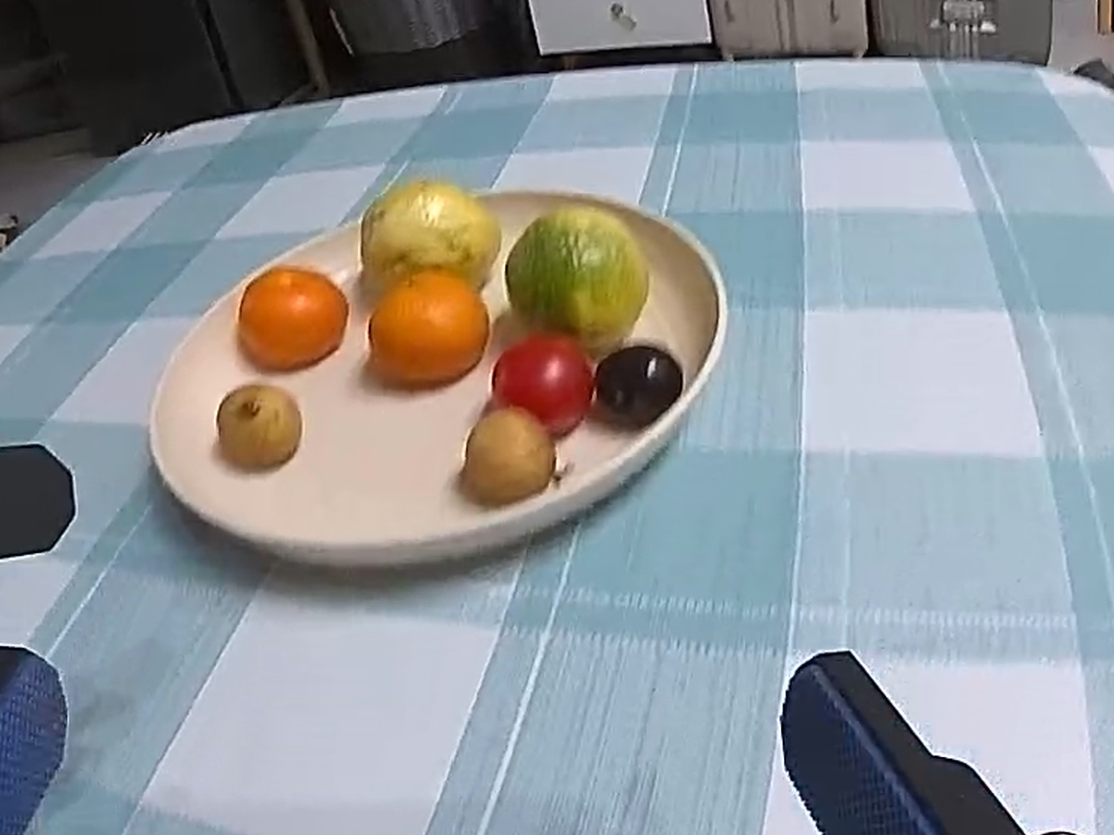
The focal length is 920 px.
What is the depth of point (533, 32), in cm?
173.0
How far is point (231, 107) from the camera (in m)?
2.01
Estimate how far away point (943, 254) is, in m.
0.31
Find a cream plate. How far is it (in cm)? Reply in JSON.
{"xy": [368, 490], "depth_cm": 28.6}
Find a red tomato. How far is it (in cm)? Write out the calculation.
Location: (543, 375)
Edge pixels: (502, 354), (589, 401)
Span in the image = sqrt((589 - 502)^2 + (401 - 354)^2) = 99 px
True span ≈ 2.9 cm
Distance = focal length * true span / span in the image = 920 * 2.9 / 99 = 26.9 cm
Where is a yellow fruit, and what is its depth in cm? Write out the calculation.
Location: (426, 227)
Edge pixels: (360, 235), (499, 233)
Span in the image = sqrt((499 - 360)^2 + (235 - 233)^2) = 139 px
True span ≈ 5.2 cm
Distance = focal length * true span / span in the image = 920 * 5.2 / 139 = 34.4 cm
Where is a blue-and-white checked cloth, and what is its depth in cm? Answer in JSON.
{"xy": [1009, 436], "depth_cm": 23.5}
